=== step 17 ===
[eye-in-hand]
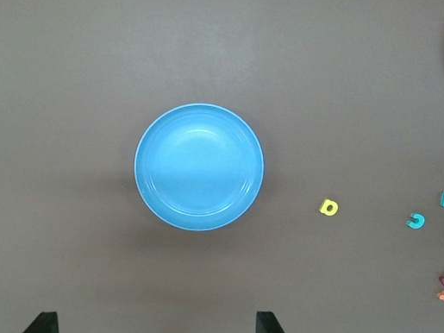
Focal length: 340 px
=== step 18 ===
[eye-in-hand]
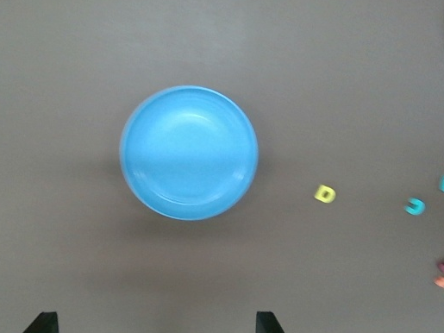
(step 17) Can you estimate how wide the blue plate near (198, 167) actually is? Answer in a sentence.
My estimate is 19.8 cm.
